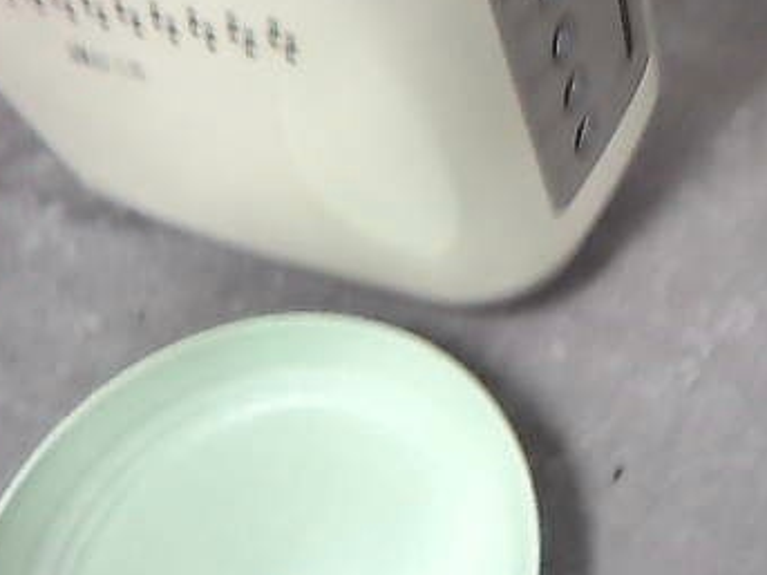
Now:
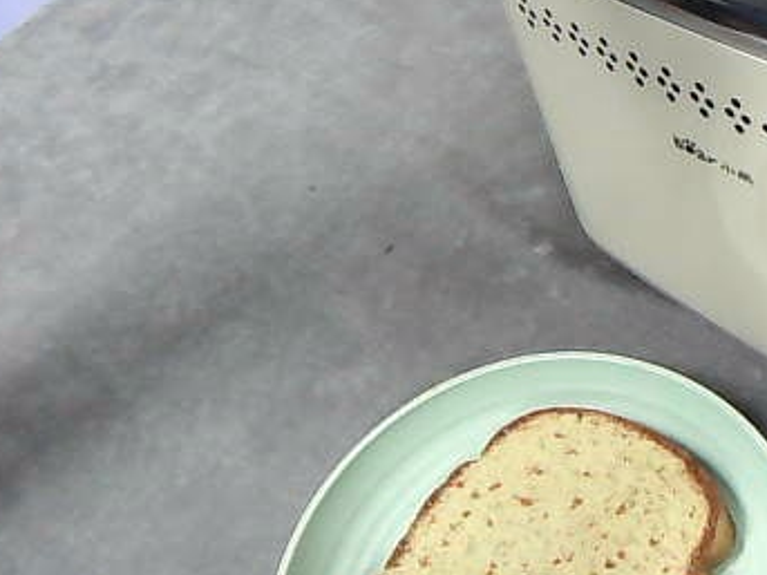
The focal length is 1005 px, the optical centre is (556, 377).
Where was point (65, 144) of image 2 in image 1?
out of view
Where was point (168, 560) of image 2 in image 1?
out of view
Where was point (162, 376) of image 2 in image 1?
out of view
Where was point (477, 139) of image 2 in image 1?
out of view
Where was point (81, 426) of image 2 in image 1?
out of view
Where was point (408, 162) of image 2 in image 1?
out of view
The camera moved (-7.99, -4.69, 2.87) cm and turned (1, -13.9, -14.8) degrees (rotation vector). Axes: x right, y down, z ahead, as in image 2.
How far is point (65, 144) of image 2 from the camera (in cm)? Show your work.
In image 1: out of view, so can't triangulate
Depth by eye ~ 62.4 cm
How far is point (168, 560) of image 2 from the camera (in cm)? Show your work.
In image 1: out of view, so can't triangulate
Depth by eye ~ 43.2 cm
